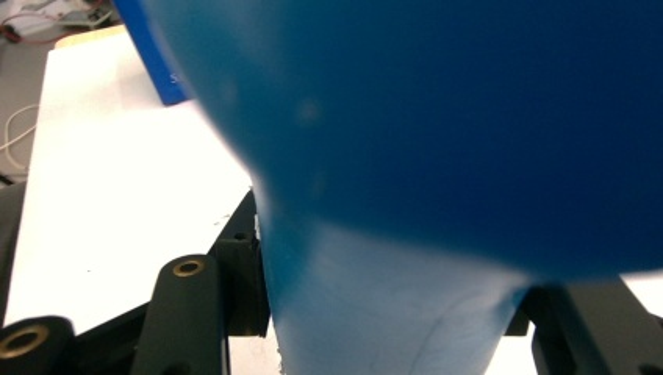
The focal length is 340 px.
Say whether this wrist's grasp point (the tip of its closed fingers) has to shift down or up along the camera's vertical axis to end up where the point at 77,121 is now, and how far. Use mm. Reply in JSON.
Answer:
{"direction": "up", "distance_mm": 81}

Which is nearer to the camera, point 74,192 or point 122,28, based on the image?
point 74,192

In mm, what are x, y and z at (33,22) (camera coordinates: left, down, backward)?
(1888, -1044, -2150)

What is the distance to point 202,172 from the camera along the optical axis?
321mm

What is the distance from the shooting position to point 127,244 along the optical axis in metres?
0.272

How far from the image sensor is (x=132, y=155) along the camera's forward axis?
340 millimetres

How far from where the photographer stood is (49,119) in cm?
38.6

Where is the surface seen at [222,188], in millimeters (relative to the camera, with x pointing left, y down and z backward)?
(98, 1, -308)

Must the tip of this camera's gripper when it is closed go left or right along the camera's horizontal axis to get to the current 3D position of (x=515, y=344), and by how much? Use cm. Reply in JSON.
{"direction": "right", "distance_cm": 11.0}

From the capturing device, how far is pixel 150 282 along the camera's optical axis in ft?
0.822

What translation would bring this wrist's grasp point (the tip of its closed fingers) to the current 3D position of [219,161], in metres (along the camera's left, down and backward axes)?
(0.117, -0.031, -0.218)

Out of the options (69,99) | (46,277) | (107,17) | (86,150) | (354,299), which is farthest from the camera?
(107,17)

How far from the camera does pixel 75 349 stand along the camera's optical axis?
0.201ft

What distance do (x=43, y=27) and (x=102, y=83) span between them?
249.6 cm

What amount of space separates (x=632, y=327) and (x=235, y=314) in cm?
7.8

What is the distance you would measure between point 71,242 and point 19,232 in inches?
2.00

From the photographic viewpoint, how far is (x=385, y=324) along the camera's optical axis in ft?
0.212

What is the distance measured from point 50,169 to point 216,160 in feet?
0.535

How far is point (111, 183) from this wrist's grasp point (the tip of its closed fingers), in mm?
295

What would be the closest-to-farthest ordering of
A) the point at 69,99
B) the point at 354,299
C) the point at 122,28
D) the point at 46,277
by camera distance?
the point at 354,299, the point at 46,277, the point at 69,99, the point at 122,28

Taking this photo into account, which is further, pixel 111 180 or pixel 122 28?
pixel 122 28

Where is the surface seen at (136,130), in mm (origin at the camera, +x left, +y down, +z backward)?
(210, -61, -365)

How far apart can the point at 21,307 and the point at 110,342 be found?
0.255 meters

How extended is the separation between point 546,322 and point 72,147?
0.427 m

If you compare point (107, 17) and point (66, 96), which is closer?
point (66, 96)

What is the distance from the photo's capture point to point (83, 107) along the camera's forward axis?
39.8cm

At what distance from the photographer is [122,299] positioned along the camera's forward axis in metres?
0.242
